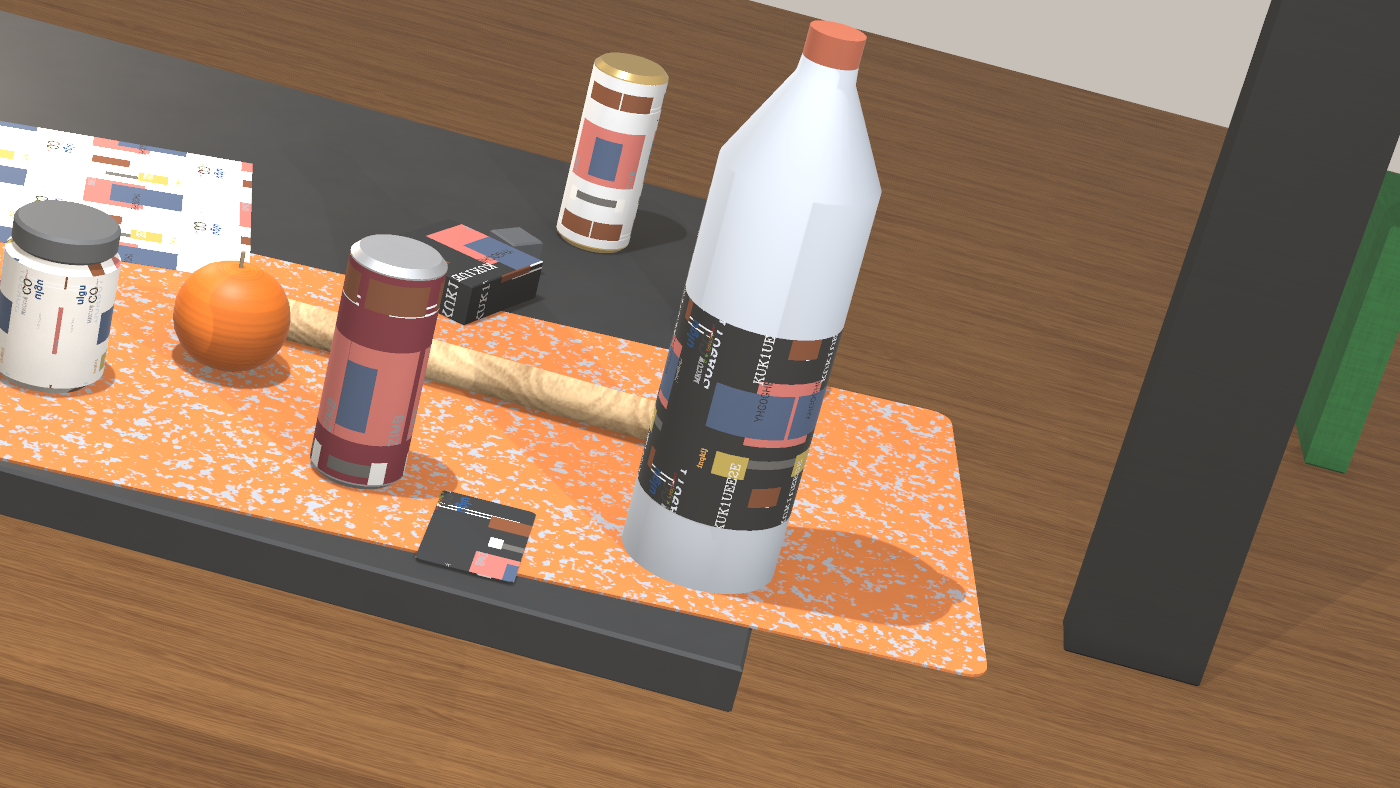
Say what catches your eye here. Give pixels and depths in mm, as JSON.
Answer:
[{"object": "bottle", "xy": [758, 328], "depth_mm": 1376}, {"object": "jar", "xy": [58, 295], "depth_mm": 1438}]

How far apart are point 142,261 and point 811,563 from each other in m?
0.480

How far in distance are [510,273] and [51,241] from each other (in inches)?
14.43

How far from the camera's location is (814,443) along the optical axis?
1.652 meters

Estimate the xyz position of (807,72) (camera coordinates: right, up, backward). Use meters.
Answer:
(0.055, 0.165, -1.353)

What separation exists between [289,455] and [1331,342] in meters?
3.105

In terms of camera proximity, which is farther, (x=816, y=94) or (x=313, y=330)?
(x=313, y=330)

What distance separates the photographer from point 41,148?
5.875 feet

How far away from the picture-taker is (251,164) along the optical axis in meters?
1.856

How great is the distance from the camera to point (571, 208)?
185.6 cm

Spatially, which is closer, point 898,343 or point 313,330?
point 313,330

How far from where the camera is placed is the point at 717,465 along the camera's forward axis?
1.408 m

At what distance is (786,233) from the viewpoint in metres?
1.354

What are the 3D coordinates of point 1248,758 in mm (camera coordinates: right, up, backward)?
(692, -460, -3324)

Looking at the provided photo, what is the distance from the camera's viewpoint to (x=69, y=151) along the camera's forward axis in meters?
1.798

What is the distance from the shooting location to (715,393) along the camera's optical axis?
4.575 feet

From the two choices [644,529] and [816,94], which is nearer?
[816,94]

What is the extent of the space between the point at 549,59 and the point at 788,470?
12.890 feet
